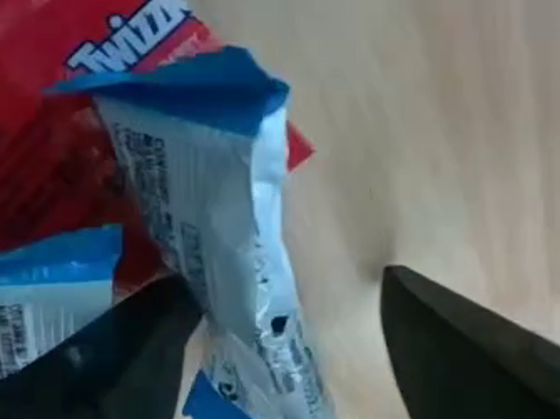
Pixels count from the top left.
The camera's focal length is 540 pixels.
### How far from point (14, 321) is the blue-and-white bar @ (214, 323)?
about 30 mm

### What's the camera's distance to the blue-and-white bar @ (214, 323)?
about 87 mm

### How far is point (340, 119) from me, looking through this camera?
about 89 mm

